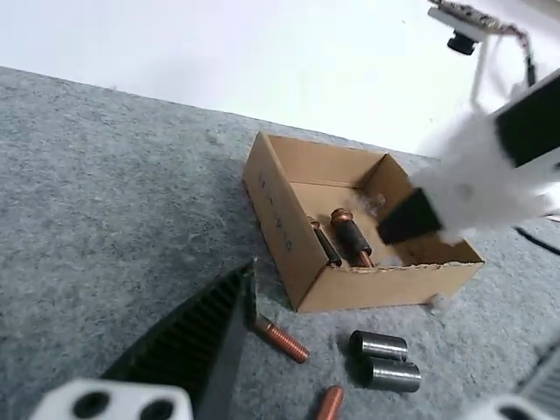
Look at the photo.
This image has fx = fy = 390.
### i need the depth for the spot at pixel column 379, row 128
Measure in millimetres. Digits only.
547

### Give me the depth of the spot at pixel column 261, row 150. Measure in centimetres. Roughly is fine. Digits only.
34

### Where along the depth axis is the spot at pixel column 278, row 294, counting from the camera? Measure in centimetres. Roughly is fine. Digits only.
27

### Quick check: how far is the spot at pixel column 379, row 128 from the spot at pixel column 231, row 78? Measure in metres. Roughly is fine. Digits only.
0.22

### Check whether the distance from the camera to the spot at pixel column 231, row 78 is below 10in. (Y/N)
N

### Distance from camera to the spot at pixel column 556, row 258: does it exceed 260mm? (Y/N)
Y

